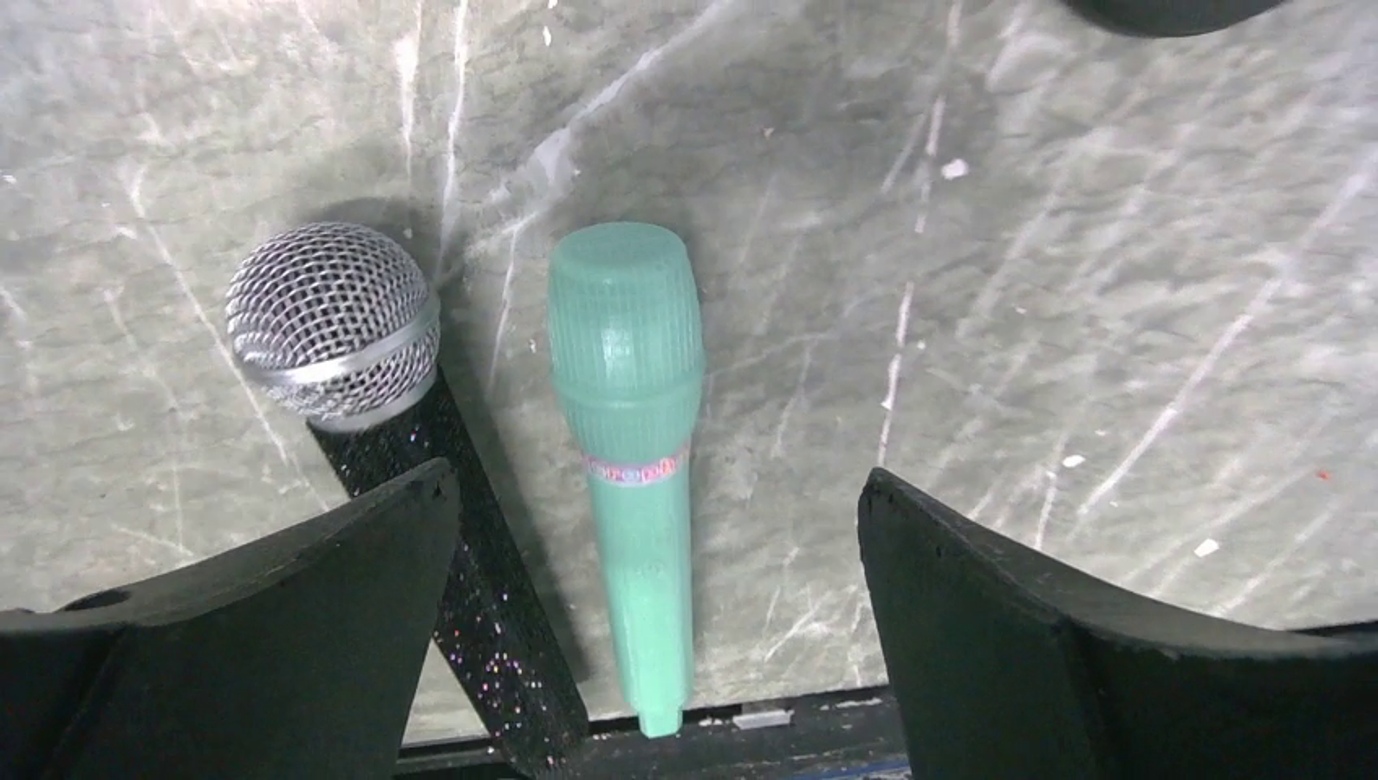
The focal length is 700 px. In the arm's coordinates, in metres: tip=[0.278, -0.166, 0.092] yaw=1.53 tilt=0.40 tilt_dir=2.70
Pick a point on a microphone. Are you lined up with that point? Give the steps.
Microphone: pixel (624, 291)
Where the gripper would land: (637, 376)
Gap right in the image ≈ -0.002 m
Gap up in the image ≈ 0.024 m
Image right, in the arm's axes = (cos(yaw), sin(yaw)) = (cos(1.53), sin(1.53)) = (0.041, 0.999)
Image up, in the arm's axes = (-sin(yaw), cos(yaw)) = (-0.999, 0.041)
Move = gap right * image right + gap up * image up = -0.002 * (0.041, 0.999) + 0.024 * (-0.999, 0.041) = (-0.024, -0.001) m
Goal = tip + move = (0.278, -0.166) + (-0.024, -0.001) = (0.254, -0.167) m
Distance to move = sqrt((-0.024)^2 + (-0.001)^2) = 0.024 m
Lined up (within 0.02 m)? 0.024 >= 0.02, so no
